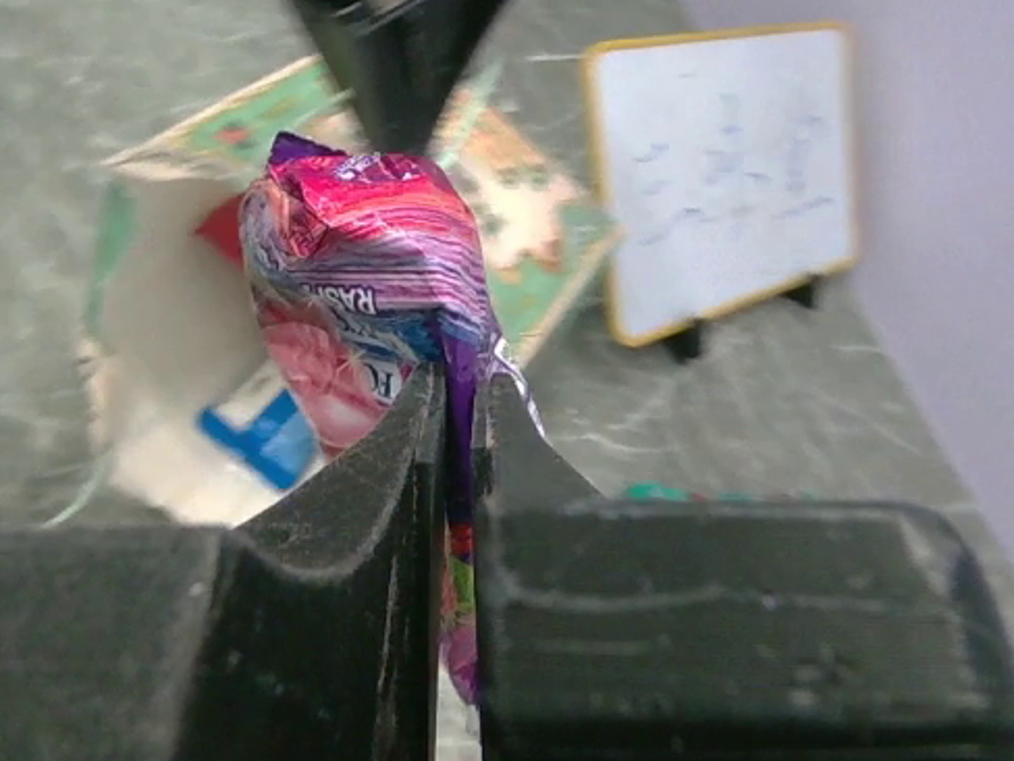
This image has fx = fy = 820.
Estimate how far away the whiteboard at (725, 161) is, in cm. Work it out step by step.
Actual size ≈ 21.0 cm
Edges: (714, 34), (739, 306)
Apparent size = sqrt((739 - 714)^2 + (306 - 34)^2) = 273 px
Depth = focal length * actual size / apparent size = 820 * 21.0 / 273 = 63.1 cm
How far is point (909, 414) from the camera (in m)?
0.72
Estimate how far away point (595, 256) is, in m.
0.46
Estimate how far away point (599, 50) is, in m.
0.55
